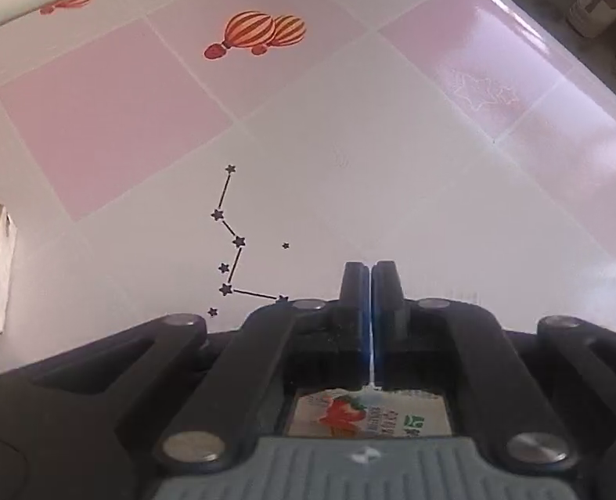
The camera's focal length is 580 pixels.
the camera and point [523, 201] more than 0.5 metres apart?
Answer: No.
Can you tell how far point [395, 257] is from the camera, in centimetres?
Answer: Roughly 27.4 centimetres.
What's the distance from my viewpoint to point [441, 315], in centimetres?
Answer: Roughly 10.0 centimetres.
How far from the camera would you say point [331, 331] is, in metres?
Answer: Roughly 0.101 metres.
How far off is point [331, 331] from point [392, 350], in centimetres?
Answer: Roughly 1.1 centimetres.
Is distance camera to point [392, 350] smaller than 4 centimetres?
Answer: No.
